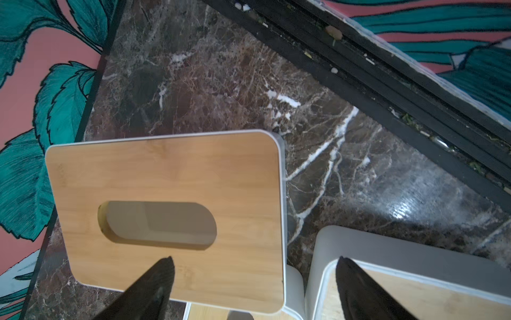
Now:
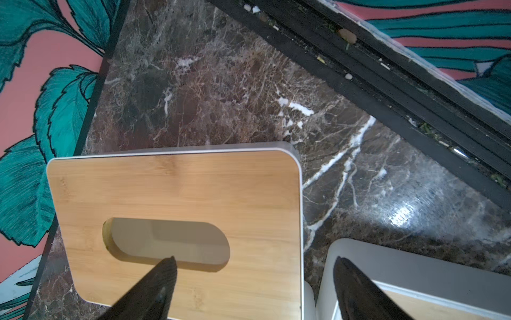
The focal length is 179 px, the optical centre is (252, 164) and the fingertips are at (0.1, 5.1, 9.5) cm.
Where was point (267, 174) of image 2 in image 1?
[250, 155]
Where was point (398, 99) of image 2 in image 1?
[381, 92]
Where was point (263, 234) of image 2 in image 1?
[247, 212]
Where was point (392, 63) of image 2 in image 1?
[376, 58]
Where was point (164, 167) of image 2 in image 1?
[155, 150]
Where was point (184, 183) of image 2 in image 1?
[174, 165]
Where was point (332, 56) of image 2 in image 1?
[319, 51]
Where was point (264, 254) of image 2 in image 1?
[248, 231]
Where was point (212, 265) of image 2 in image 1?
[201, 245]
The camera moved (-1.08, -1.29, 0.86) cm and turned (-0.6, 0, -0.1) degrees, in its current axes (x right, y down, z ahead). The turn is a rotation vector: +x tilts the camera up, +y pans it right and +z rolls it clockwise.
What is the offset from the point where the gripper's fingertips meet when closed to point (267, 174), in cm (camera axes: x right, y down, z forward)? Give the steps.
Match in image 1: (250, 155)
Lens distortion: small
Corrected for the turn = (250, 155) rotated by (0.6, 0, 0.1) degrees = (250, 153)
Shift in y = 153 - 174 = -21 px
Pixels from centre = 153 - 164 = -11 px
Depth = (focal length * move down - pixels from centre * move ahead) / shift = (179 * (-1.29) - (-11) * 0.86) / (-21) = (-230.91 - (-9.46)) / (-21) = -221.45 / (-21) = 10.5 cm
Right of the camera = (x - centre x) * depth / focal length = (267 - 252) * 10.5 / 179 = 0.9 cm
Down from the camera = (y - centre y) * depth / focal length = (174 - 164) * 10.5 / 179 = 0.6 cm
Offset = (right, down, depth) - fingertips = (0.9, 0.6, 10.5) - (0.1, 5.1, 9.5) = (0.8, -4.5, 1.0) cm
Would closing now pinch that exact spot? no
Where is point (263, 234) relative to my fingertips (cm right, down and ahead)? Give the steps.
Match in image 1: (247, 212)
Lens distortion: small
Corrected for the turn = (247, 212) rotated by (0.6, 0, 0.1) degrees = (247, 210)
Shift in y = 210 - 234 = -24 px
Pixels from centre = 210 - 164 = 46 px
Depth = (focal length * move down - pixels from centre * move ahead) / shift = (179 * (-1.29) - 46 * 0.86) / (-24) = (-230.91 - 39.56) / (-24) = -270.47 / (-24) = 11.3 cm
Right of the camera: about 0.7 cm
Down from the camera: about 4.1 cm
Offset = (right, down, depth) - fingertips = (0.7, 4.1, 11.3) - (0.1, 5.1, 9.5) = (0.6, -1.0, 1.8) cm
Would closing now pinch that exact spot? no
